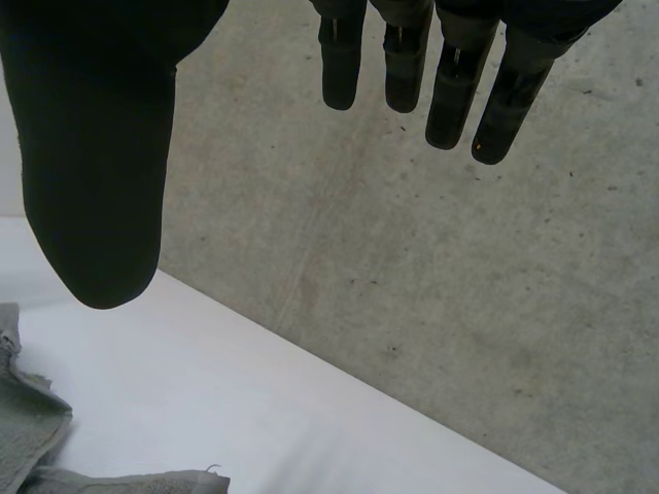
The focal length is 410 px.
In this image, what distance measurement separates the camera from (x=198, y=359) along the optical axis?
564 millimetres

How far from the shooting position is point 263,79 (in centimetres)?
75.4

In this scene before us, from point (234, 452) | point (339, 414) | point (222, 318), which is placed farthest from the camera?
point (222, 318)

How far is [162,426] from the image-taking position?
1.350ft

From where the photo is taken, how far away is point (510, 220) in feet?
2.065

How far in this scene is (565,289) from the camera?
23.94 inches

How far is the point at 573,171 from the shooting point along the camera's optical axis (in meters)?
0.601

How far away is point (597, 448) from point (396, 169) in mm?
524

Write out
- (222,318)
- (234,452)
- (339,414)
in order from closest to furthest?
1. (234,452)
2. (339,414)
3. (222,318)

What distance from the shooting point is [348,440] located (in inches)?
20.26

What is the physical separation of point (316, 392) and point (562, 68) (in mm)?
610

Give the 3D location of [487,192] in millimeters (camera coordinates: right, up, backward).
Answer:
(255, 80, -639)

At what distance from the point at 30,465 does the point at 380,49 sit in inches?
27.48

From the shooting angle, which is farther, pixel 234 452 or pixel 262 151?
pixel 262 151

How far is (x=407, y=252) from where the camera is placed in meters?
0.681

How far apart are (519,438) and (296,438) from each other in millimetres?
382

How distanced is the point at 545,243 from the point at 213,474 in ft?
1.859

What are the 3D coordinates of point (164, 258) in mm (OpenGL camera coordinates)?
(-333, -31, -834)

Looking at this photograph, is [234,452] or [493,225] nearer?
[234,452]

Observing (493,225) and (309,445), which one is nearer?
(309,445)

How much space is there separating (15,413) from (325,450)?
0.313 meters

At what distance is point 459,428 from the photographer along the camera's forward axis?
660 mm

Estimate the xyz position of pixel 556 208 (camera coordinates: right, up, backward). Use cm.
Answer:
(34.9, 5.3, -60.9)
